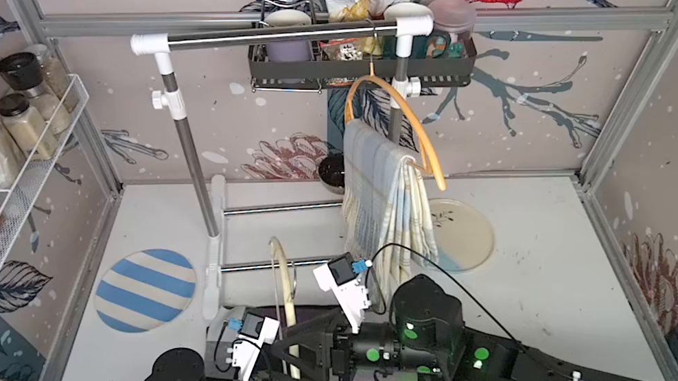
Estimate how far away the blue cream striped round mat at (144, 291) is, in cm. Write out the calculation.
Opposite edges: (92, 291), (196, 291)
Physical size ≈ 21.4 cm
Apparent size = 196 - 92 = 104 px
Focal length ≈ 500 px
Depth = focal length * physical size / apparent size = 500 * 21.4 / 104 = 102.9 cm
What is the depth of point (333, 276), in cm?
60.3
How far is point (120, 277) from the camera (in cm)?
104.9
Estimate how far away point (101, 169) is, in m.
1.21
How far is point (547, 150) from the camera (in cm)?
125.8
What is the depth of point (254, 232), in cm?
114.0
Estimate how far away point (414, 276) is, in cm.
56.9
